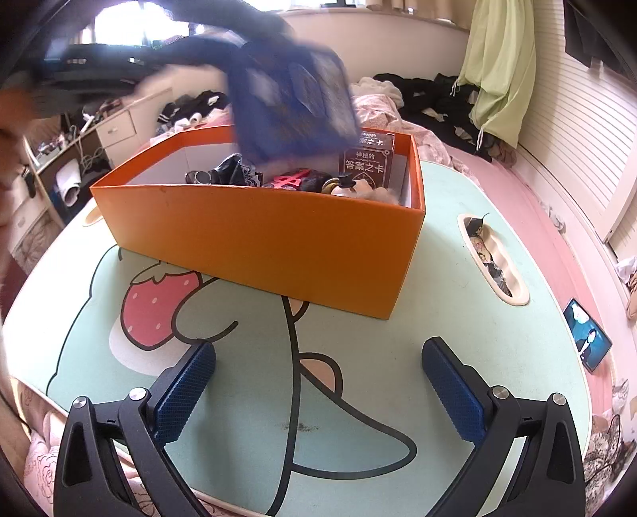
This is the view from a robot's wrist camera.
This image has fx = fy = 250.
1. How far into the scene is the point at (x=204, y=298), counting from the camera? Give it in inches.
It's about 5.5 inches away.
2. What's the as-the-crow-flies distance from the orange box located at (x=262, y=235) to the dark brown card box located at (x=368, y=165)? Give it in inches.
roughly 4.2 inches
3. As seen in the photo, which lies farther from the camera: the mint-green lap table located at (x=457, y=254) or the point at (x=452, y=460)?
The farther one is the mint-green lap table located at (x=457, y=254).
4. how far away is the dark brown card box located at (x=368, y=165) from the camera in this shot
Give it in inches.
6.6 inches or so.
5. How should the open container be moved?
Keep it level so nothing spills
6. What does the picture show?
A gripper's view of an open orange box of small items on a mint-green cartoon-printed table in a cluttered bedroom, with a blurry blue object held above it.
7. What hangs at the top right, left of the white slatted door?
A pale green cloth
